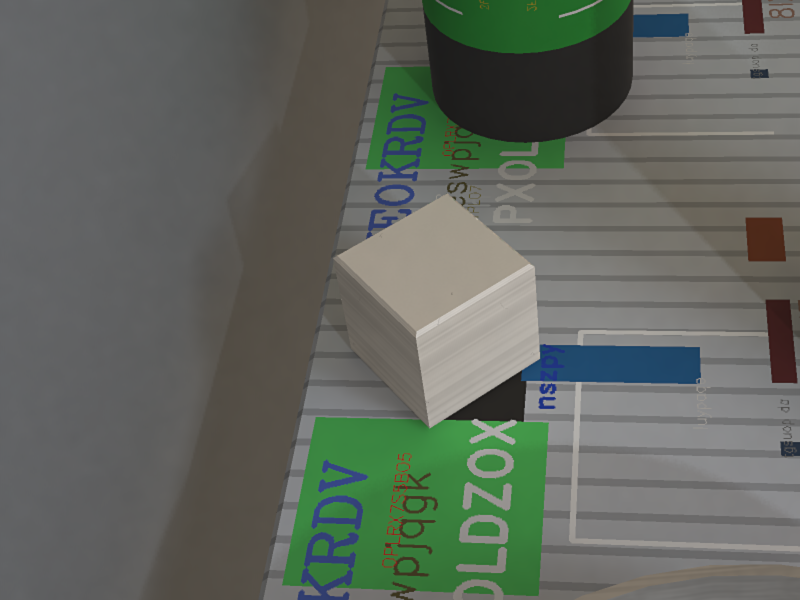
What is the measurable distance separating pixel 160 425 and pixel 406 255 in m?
0.098

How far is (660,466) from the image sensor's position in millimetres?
413

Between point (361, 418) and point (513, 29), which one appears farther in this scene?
point (513, 29)

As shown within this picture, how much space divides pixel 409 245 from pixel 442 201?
0.069 feet

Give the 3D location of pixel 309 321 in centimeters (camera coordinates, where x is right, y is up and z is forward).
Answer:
(-4.2, -1.0, 65.8)

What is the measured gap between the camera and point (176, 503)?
46.7 cm

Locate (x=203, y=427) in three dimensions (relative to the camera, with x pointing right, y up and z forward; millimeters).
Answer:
(-68, -44, 496)

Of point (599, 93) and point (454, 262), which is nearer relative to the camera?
point (454, 262)

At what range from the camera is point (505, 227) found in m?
0.489

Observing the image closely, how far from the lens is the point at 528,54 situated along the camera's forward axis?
490 mm

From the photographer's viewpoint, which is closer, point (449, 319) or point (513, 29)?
point (449, 319)

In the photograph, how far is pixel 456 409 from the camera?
0.433 m

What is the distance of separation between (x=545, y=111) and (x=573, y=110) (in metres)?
0.011

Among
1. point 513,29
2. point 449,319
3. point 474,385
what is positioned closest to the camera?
point 449,319

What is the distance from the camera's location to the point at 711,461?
41.2cm

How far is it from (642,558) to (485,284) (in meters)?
0.088

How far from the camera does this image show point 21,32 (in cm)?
34.6

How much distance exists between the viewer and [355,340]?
1.472 feet

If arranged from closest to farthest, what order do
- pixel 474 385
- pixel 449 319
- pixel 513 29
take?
pixel 449 319, pixel 474 385, pixel 513 29

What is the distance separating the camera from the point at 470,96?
1.682 feet

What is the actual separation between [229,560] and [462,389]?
0.148 metres

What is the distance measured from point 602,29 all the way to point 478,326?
0.135 meters

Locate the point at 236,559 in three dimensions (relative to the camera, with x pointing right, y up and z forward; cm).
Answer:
(-6.2, -9.8, 54.0)
